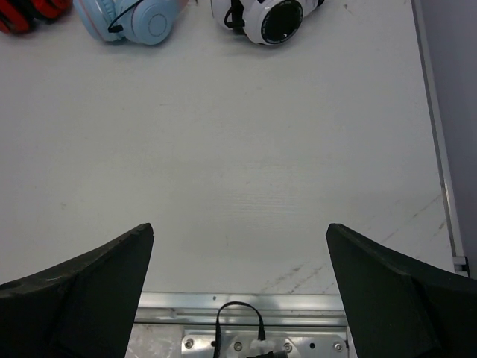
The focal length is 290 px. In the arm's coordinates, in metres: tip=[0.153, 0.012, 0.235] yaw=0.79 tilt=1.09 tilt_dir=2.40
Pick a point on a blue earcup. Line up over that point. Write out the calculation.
Blue earcup: at (97, 13)
Going straight down, the gripper lands at: (252, 245)
Offset right in the picture: about -0.214 m
Offset up in the picture: about 0.321 m
Picture right, in the arm's axes = (cos(yaw), sin(yaw)) = (cos(0.79), sin(0.79)) = (0.704, 0.710)
Picture up, in the arm's axes = (-sin(yaw), cos(yaw)) = (-0.710, 0.704)
Move = offset right * picture right + offset up * picture up = -0.214 * (0.704, 0.710) + 0.321 * (-0.710, 0.704) = (-0.379, 0.074) m
New position = tip + move = (0.153, 0.012) + (-0.379, 0.074) = (-0.226, 0.086) m
Distance to move = sqrt((-0.379)^2 + 0.074^2) = 0.386 m
Lined up to begin with (within 0.02 m)? 0.386 >= 0.02, so no
